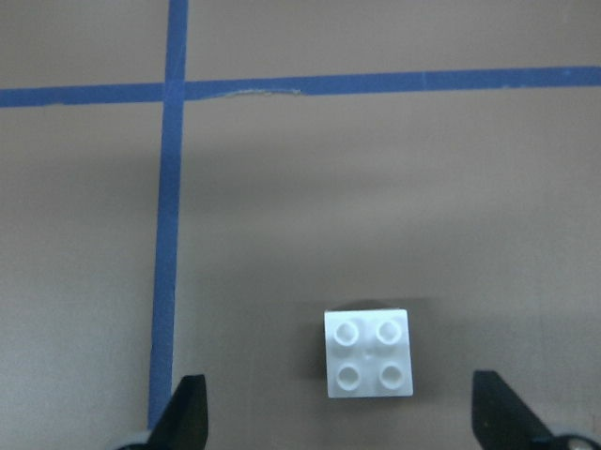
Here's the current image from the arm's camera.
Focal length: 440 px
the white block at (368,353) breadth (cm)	3.1
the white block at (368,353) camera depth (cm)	16.6
